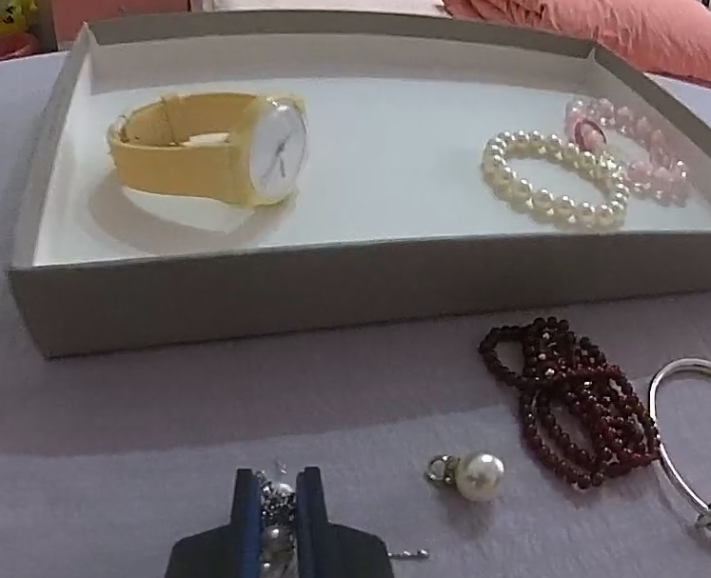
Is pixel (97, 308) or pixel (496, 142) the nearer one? Pixel (97, 308)
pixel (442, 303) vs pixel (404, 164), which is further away Pixel (404, 164)
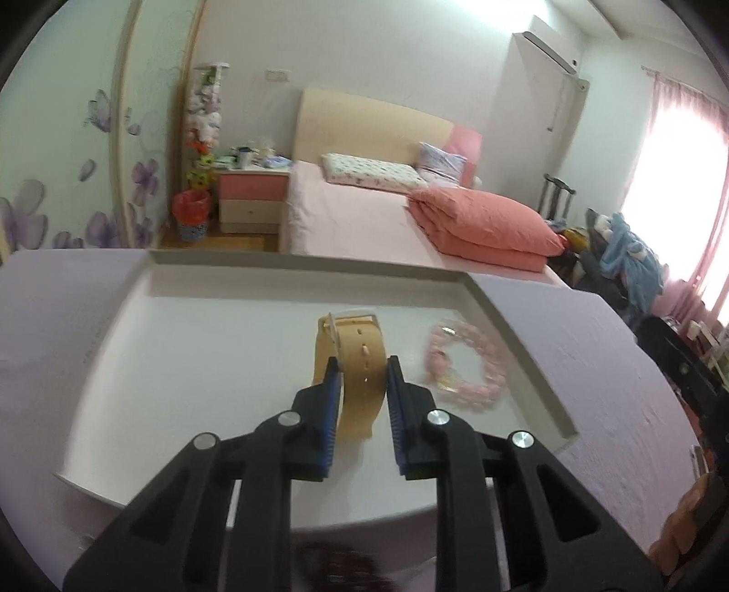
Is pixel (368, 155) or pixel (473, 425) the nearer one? Pixel (473, 425)
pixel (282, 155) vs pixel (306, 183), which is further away Pixel (282, 155)
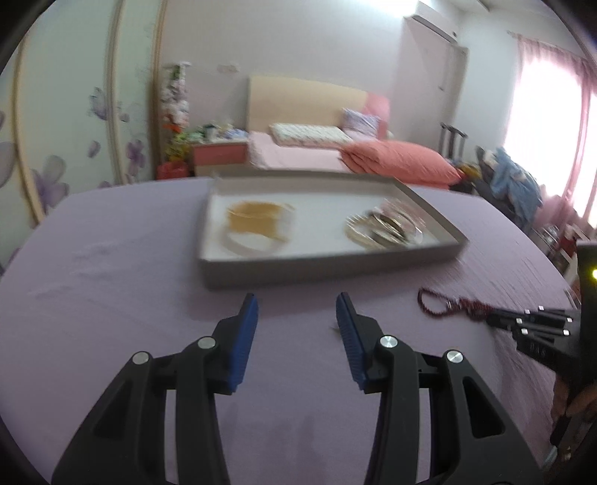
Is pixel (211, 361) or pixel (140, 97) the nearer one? Pixel (211, 361)
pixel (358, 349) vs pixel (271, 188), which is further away Pixel (271, 188)
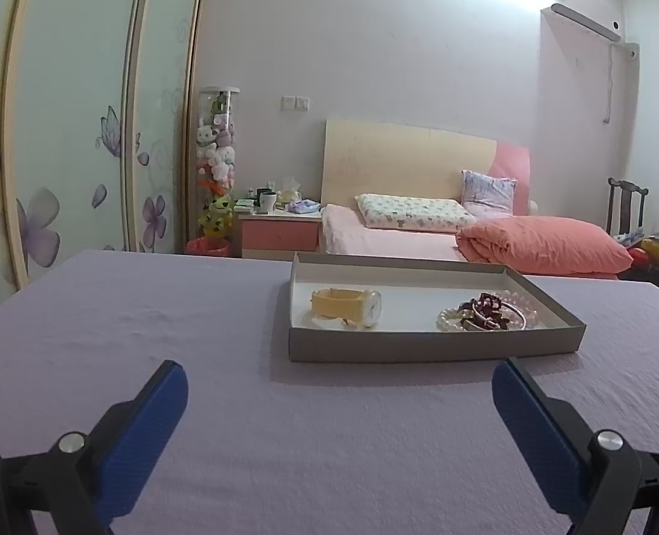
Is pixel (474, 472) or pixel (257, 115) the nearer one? Pixel (474, 472)
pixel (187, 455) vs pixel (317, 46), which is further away Pixel (317, 46)
